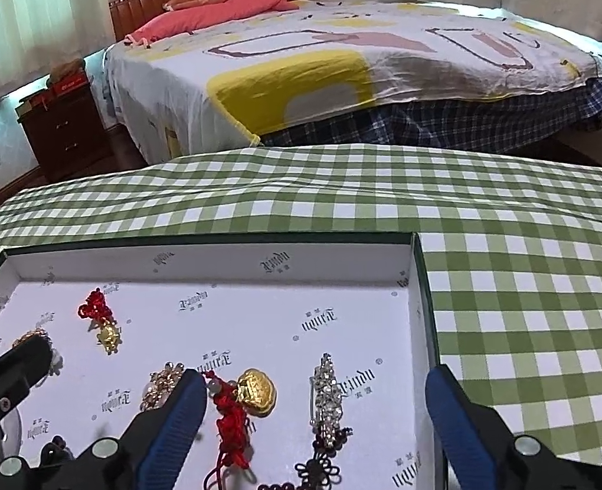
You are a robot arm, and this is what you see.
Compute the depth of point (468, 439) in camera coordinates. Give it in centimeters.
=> Close to 7.4 centimeters.
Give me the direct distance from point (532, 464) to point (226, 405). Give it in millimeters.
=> Roughly 123 millimeters in a straight line.
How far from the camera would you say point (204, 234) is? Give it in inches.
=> Estimated at 8.0 inches.
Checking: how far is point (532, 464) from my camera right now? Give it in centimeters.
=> Somewhere near 5.7 centimeters.
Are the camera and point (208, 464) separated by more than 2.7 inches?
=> Yes.
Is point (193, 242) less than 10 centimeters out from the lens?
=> No.
